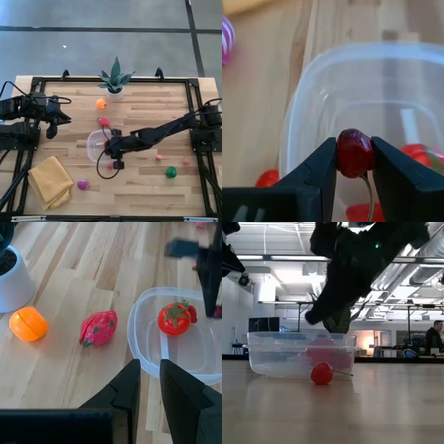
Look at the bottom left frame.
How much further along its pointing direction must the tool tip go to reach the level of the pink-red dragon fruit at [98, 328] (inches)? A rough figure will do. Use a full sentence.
The gripper's remaining advance to be level with the pink-red dragon fruit at [98, 328] is 7 inches.
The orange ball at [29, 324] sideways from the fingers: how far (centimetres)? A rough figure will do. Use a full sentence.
The left-right offset of the orange ball at [29, 324] with respect to the end effector is 17 centimetres to the left.
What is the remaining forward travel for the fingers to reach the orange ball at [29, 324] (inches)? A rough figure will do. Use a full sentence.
The fingertips would draw level with the orange ball at [29, 324] after a forward move of 7 inches.
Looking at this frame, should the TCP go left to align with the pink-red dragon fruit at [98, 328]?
yes
